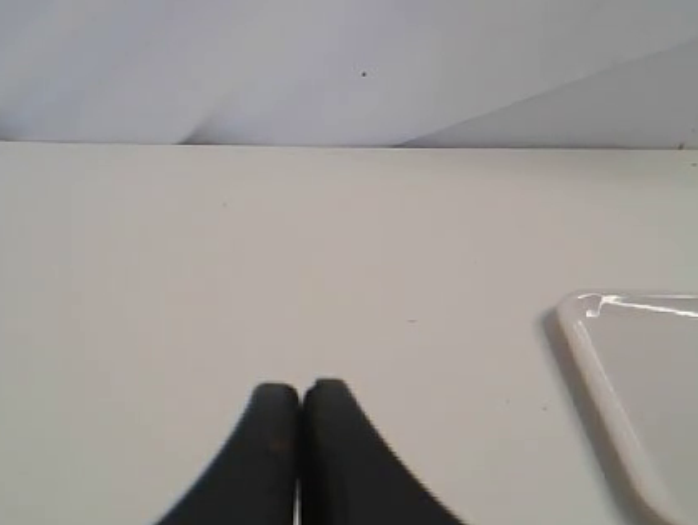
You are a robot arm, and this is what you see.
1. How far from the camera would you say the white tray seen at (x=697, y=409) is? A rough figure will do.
46 centimetres
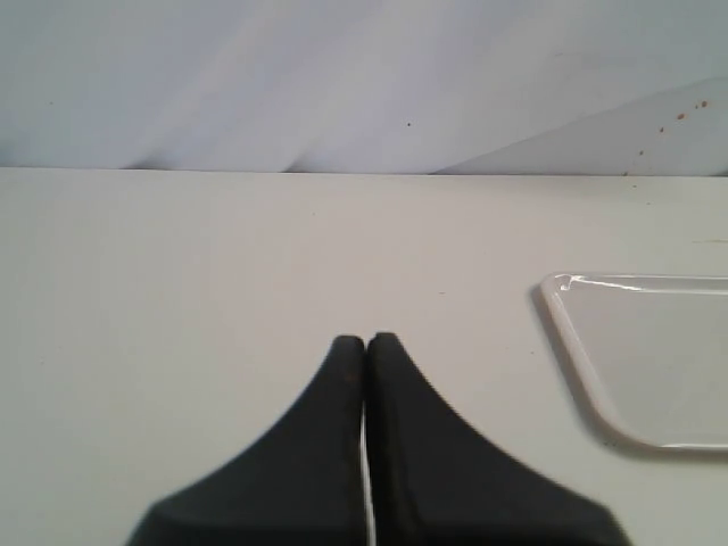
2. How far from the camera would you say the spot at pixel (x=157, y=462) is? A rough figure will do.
35 centimetres
